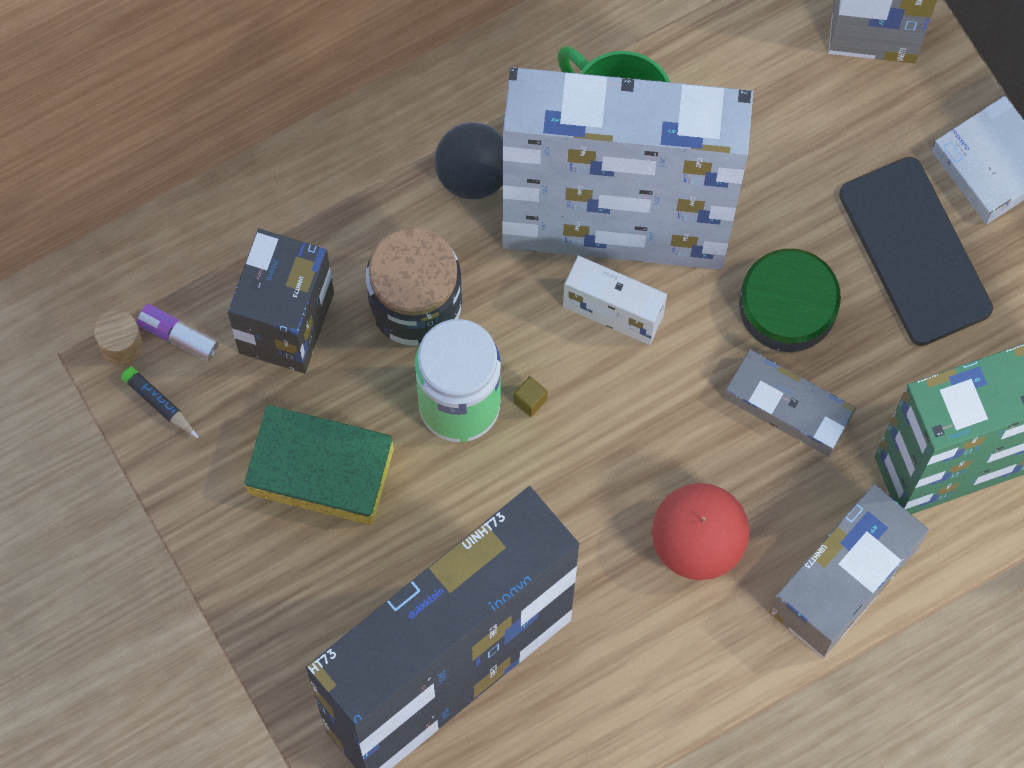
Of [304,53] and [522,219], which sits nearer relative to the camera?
[522,219]

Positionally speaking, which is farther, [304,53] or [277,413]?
[304,53]

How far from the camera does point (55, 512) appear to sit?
347.9cm

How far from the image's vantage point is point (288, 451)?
2667mm

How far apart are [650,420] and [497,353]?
0.184m

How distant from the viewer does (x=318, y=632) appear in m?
2.662

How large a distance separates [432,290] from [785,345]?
12.19 inches

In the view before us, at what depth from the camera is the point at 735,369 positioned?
8.946 feet

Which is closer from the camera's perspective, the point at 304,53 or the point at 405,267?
the point at 405,267

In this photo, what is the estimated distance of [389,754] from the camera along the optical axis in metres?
2.566

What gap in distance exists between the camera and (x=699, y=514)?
2615mm

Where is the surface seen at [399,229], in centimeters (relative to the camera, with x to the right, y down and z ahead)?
(-9.8, -13.4, 276.0)

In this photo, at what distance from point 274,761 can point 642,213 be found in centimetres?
101.5

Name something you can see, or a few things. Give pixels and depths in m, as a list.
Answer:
- box (848,571): 2.605 m
- cylinder (118,337): 2.687 m

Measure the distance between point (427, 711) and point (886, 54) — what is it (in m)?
0.728

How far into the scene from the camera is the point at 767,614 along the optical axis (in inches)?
105.05

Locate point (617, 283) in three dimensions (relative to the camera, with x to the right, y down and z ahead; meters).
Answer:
(0.089, -0.085, 2.676)

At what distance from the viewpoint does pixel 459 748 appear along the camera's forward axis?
8.649 feet
